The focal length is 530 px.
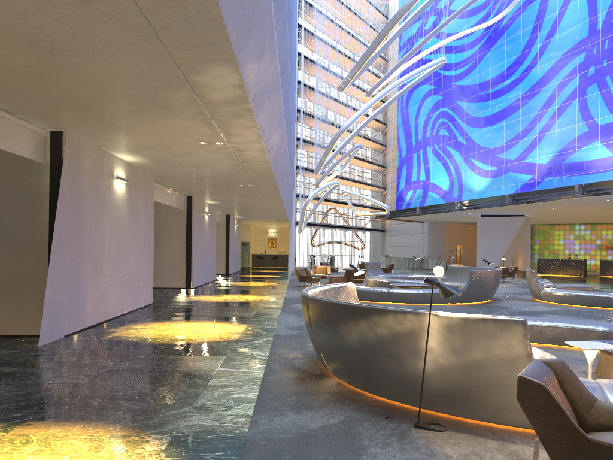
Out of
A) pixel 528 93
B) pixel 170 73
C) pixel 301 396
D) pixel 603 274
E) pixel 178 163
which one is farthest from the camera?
pixel 603 274

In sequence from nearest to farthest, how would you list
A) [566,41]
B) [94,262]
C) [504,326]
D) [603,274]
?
1. [504,326]
2. [94,262]
3. [566,41]
4. [603,274]

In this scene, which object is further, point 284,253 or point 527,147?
point 284,253

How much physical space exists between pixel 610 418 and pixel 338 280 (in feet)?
61.8

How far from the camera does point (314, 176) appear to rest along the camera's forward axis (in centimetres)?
5386

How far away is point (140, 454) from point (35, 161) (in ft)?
21.9

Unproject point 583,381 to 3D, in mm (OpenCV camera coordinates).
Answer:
(2346, 1132, 4495)

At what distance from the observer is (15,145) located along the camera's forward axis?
7930mm

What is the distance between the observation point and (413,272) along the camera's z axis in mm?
37421

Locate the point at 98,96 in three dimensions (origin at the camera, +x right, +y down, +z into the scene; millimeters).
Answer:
(-2686, -1954, 6850)

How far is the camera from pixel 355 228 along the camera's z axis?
191ft

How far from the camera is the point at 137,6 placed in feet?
14.2

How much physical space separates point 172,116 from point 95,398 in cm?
427

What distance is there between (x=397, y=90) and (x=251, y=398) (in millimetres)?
59442

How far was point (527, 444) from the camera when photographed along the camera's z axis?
418 cm

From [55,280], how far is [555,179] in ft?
87.9

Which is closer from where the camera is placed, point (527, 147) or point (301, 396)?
point (301, 396)

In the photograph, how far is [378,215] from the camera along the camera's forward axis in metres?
45.5

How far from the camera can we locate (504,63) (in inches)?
1283

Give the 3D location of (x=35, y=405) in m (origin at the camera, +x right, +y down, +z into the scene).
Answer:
(-2.60, 1.50, 5.07)

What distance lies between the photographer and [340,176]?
2167 inches

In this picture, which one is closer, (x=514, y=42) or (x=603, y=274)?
(x=514, y=42)

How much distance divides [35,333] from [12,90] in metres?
4.17
